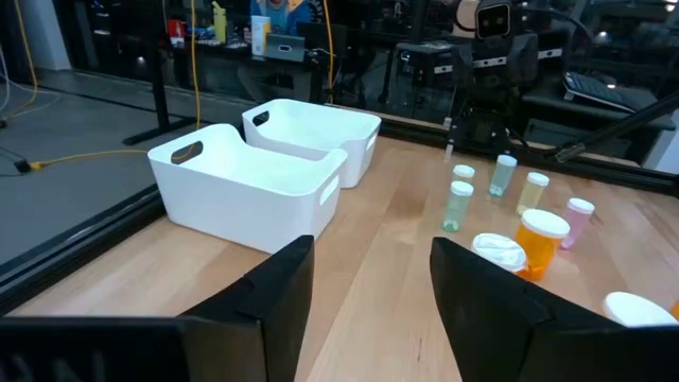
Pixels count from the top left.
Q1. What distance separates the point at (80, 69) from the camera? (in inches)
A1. In camera coordinates, the point at (80, 69) has a depth of 141.8 in.

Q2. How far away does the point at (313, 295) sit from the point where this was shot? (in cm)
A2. In this image, the depth of the point at (313, 295) is roughly 31.6 cm.

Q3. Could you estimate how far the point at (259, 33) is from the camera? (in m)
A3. Seen from the camera, the point at (259, 33) lies at a depth of 1.888 m.

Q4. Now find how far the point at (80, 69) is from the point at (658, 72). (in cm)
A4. Measured in 3D, the distance from the point at (658, 72) to the point at (80, 69) is 476.2 cm.

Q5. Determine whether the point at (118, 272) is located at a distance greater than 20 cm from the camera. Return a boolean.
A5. True

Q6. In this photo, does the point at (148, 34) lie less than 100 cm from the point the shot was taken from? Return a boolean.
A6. False

